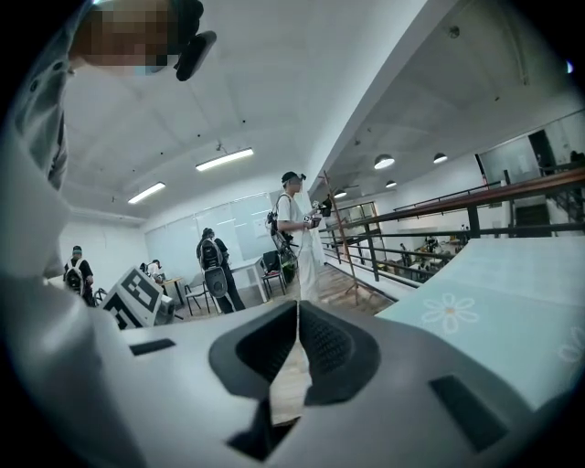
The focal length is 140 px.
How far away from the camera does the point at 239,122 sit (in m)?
2.40

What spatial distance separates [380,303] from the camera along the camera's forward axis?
53.60 inches

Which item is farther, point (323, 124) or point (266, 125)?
point (266, 125)

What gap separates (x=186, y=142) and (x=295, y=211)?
3313 millimetres

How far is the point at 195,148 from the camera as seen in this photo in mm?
2572

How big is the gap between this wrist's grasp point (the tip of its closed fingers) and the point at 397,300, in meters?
1.71

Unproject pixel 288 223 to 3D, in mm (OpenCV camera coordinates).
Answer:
(-97, -88, 1340)

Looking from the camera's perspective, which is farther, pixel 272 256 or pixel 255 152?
pixel 255 152

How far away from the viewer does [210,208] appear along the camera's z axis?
3.43m

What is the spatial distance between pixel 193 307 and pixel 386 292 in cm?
373.6

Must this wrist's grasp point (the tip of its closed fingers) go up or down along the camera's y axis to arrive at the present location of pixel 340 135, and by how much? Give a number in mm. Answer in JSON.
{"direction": "up", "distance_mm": 1336}

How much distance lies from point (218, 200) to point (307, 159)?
2.65m

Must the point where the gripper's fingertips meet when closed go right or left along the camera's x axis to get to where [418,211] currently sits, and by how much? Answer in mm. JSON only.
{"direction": "right", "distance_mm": 977}

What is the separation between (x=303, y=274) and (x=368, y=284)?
3.502ft

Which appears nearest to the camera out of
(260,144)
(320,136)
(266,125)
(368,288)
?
(368,288)

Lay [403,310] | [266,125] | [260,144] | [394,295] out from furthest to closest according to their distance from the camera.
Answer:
[260,144] > [266,125] > [394,295] > [403,310]

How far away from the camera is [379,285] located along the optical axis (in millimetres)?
1614

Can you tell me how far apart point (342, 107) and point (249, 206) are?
121.83 inches

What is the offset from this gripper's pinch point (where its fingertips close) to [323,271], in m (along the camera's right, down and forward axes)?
(0.588, 0.875, 3.033)

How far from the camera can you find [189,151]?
2565 millimetres

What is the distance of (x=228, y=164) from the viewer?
3.35m

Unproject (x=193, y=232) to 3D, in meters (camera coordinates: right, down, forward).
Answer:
(-2.906, 0.005, 3.279)

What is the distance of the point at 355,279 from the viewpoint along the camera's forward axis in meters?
1.64

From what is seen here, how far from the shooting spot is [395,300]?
125.6 centimetres

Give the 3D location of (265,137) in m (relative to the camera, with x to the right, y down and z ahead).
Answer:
(-0.827, -2.391, 3.024)

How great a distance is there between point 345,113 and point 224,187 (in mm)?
3480

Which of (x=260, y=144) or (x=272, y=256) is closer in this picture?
(x=272, y=256)
